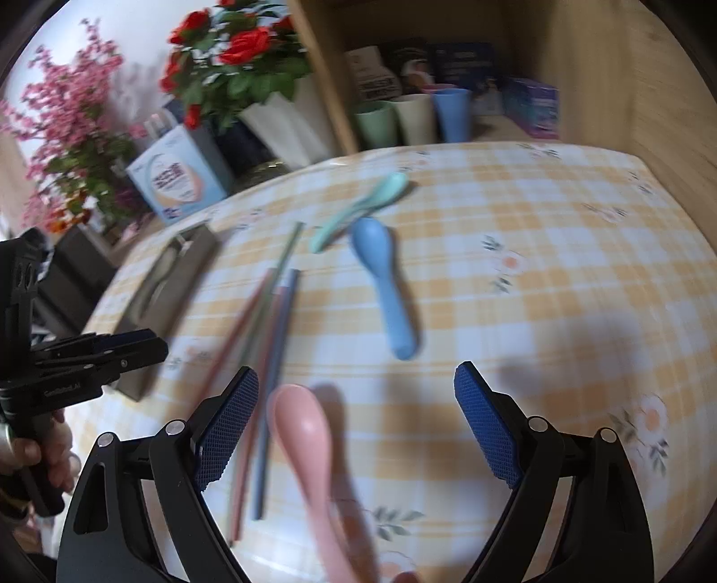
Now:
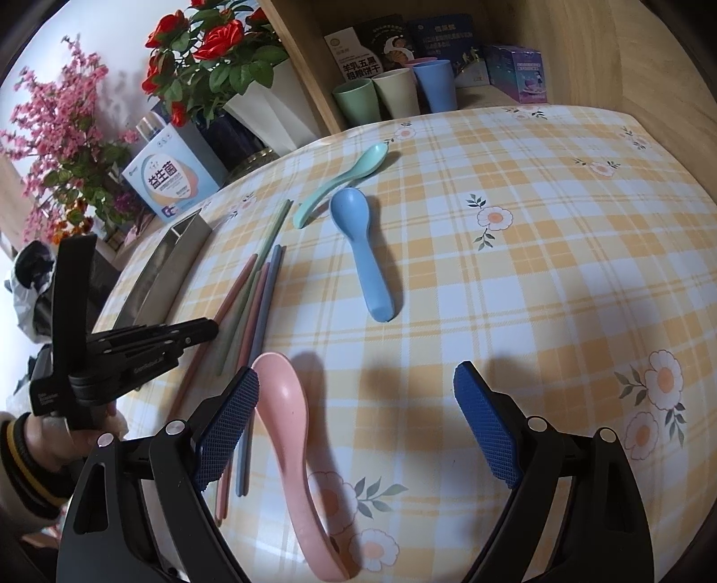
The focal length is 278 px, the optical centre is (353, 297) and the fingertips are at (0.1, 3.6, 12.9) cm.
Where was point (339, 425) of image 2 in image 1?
[361, 456]
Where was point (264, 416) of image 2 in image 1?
[284, 445]
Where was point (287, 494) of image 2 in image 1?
[306, 519]
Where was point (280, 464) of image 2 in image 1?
[301, 491]
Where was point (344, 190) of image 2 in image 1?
[364, 219]
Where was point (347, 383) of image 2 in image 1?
[369, 417]
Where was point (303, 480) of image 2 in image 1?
[324, 505]
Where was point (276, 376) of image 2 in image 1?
[297, 407]
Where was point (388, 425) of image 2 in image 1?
[408, 456]
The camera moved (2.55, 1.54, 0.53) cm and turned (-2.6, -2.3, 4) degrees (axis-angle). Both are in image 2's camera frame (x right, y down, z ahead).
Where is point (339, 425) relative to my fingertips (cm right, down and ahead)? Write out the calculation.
In image 1: (361, 456)
Lens distortion: too large to triangulate
Estimated depth: about 14.9 cm
Right of the camera: about -0.9 cm
Down from the camera: about 7.4 cm
From the fingertips = (right, down, depth) - fingertips = (-0.9, 7.4, 14.9) - (0.1, 3.6, 12.9) = (-1.0, 3.8, 2.0) cm
Between the fingers? no
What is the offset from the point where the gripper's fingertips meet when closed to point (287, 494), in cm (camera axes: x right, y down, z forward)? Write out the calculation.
In image 1: (306, 519)
Lens distortion: too large to triangulate
Estimated depth: about 11.5 cm
Right of the camera: about -3.5 cm
Down from the camera: about 10.3 cm
From the fingertips = (right, down, depth) - fingertips = (-3.5, 10.3, 11.5) - (0.1, 3.6, 12.9) = (-3.6, 6.7, -1.4) cm
Between the fingers? no
